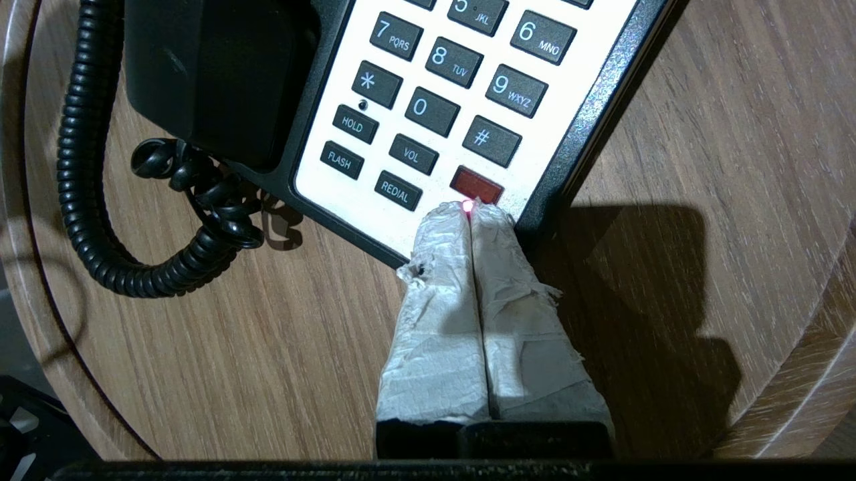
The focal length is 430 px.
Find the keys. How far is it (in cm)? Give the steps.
Position in the image: (435, 101)
Edge pixels: (410, 101), (453, 122)
Span in pixels = √((453 − 410)² + (122 − 101)²) = 48 px
Real span ≈ 1.5 cm
Depth = focal length × real span ÷ span in pixels = 430 × 1.5 ÷ 48 = 13.4 cm
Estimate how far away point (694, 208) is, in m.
0.144
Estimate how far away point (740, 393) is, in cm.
14.1
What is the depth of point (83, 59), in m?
0.204
